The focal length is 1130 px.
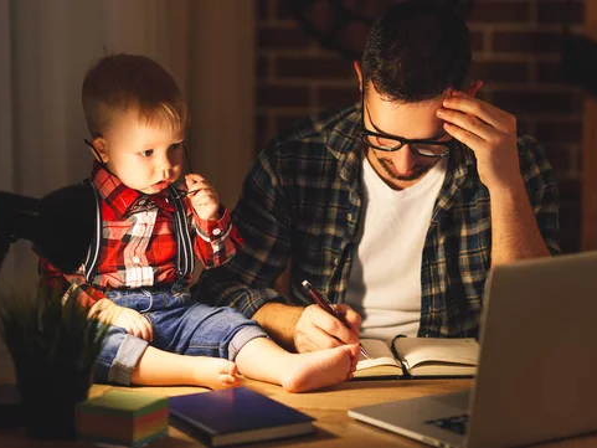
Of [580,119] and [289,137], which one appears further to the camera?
[580,119]

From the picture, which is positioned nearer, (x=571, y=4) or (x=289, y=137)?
(x=289, y=137)

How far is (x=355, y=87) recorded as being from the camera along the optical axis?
321cm

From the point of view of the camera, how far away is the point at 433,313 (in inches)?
80.4

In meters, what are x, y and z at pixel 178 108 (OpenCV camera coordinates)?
(-0.17, -0.16, 1.59)

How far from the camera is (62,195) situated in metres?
1.40

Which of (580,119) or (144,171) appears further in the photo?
(580,119)

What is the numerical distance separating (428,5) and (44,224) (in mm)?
822

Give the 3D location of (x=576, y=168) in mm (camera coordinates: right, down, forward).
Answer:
(791, -159, 3214)

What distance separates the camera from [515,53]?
10.4 feet

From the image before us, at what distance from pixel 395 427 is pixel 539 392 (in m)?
0.18

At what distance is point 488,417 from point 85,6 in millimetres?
1058

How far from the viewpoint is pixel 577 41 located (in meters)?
2.91

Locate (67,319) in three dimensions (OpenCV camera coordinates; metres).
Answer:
(-0.27, 0.11, 1.32)

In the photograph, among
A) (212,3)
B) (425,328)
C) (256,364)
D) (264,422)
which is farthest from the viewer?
(212,3)

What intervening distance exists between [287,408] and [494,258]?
0.69m

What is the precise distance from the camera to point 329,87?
3.24 metres

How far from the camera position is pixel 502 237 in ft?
6.24

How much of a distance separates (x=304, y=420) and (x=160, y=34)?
1.26 meters

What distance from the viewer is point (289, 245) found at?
207cm

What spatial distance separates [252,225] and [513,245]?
1.51 ft

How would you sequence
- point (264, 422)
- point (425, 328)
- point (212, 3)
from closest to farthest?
point (264, 422) < point (425, 328) < point (212, 3)

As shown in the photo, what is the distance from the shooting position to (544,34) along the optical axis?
3173 millimetres
